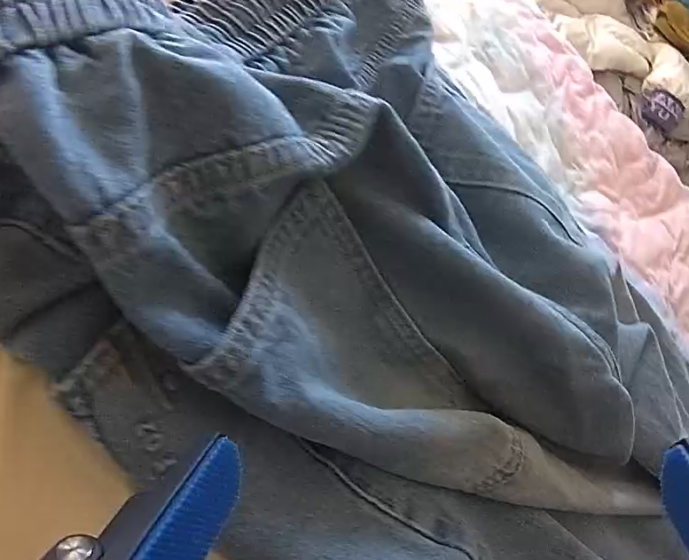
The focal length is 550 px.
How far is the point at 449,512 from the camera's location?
8.83 inches

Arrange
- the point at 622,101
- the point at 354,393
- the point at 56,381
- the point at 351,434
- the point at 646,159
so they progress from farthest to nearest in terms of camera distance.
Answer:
the point at 622,101
the point at 646,159
the point at 354,393
the point at 351,434
the point at 56,381

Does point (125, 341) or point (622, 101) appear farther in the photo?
point (622, 101)

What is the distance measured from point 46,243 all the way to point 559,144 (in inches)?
19.32

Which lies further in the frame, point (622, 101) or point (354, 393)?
point (622, 101)

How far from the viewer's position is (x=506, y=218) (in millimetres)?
268

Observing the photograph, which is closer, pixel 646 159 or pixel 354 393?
pixel 354 393

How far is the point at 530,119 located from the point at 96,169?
17.88 inches

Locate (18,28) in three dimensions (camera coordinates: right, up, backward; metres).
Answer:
(-0.091, 0.065, -0.115)

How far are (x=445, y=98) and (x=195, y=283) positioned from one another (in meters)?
0.190

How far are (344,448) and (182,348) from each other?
7.2 centimetres

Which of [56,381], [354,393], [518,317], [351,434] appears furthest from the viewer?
[518,317]

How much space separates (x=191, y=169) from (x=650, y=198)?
1.998 feet

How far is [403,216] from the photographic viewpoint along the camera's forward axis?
227 mm

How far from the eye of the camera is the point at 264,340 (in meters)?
0.163

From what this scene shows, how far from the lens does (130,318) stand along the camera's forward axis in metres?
0.141

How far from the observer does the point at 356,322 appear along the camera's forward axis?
224mm

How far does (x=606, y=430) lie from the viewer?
253mm

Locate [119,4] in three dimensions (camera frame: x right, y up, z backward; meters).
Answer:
(-0.073, 0.082, -0.141)

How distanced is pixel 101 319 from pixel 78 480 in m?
0.056

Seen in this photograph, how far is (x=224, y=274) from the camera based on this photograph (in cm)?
17.3

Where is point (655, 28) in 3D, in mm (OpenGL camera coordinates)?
(682, 586, -992)

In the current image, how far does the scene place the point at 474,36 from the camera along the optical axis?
1.579 ft
